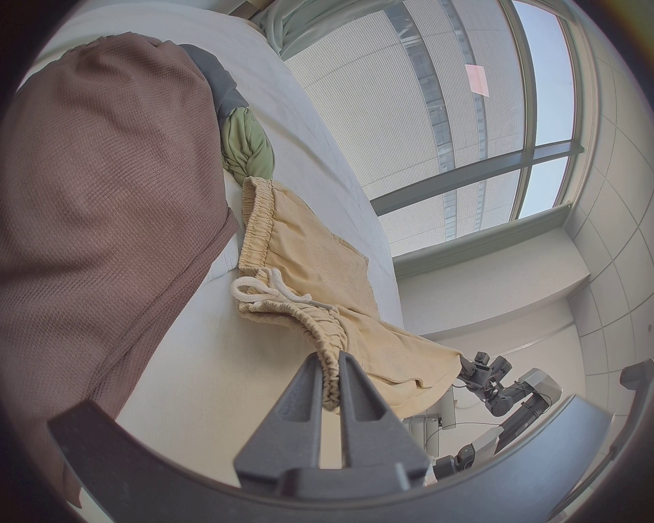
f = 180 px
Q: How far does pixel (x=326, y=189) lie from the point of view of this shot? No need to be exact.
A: Approximately 0.49 meters.
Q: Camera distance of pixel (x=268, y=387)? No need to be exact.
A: Maybe 0.16 meters.
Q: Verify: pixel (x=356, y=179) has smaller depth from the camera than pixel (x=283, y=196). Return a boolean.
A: False
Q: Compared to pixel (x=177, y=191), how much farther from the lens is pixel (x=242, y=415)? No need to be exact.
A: by 0.02 meters
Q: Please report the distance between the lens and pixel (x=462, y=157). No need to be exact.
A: It's about 1.09 meters away.
